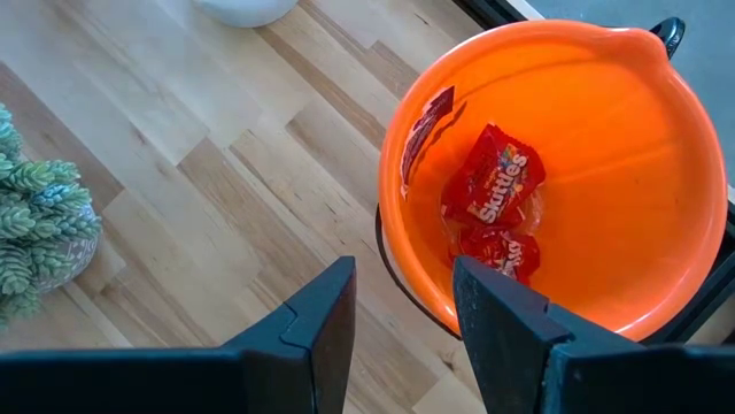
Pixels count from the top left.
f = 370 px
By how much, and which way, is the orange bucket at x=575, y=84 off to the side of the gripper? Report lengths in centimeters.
Right 10 cm

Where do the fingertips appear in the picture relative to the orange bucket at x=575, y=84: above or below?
Below

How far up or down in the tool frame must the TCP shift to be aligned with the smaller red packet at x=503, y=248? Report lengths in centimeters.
Down 7 cm

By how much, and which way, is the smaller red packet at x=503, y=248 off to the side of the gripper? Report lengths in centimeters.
Right 9 cm

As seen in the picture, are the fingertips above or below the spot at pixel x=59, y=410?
Above

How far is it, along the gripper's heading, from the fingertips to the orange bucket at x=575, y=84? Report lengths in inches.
Roughly 5 in

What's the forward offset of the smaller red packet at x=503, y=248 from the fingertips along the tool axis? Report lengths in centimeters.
Roughly 16 cm

